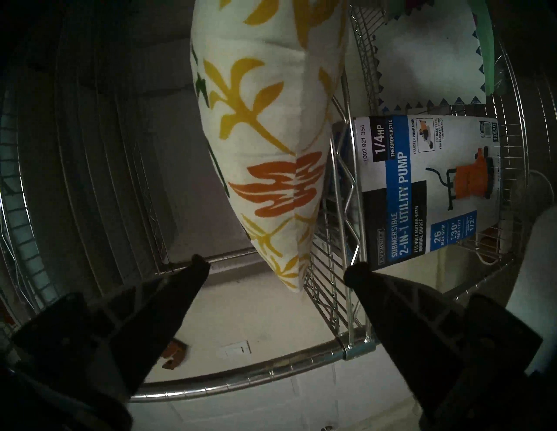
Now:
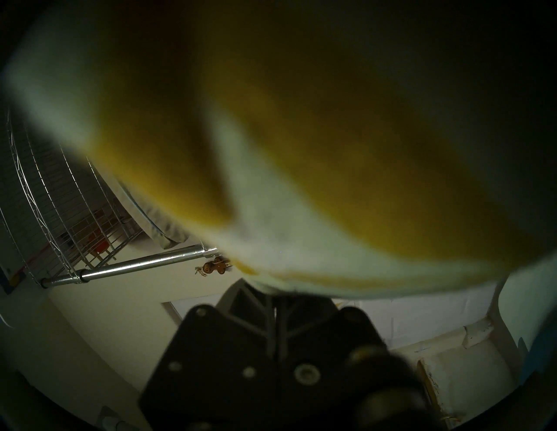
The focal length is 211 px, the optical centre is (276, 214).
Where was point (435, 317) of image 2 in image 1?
[381, 393]
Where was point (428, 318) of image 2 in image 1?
[374, 395]
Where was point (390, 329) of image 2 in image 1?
[335, 412]
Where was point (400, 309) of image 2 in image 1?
[344, 392]
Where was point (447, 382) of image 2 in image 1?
out of view
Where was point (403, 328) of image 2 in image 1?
[348, 409]
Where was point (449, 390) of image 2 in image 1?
out of view
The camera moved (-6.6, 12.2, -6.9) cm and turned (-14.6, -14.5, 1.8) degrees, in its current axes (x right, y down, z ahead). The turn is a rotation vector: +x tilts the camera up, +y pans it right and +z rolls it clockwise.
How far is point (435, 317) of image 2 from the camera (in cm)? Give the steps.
Match in image 1: (381, 393)
Lens distortion: too large to triangulate
Depth by eye ≈ 116.5 cm
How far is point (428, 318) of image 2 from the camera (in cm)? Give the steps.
Match in image 1: (374, 395)
Lens distortion: too large to triangulate
Depth by eye ≈ 116.8 cm
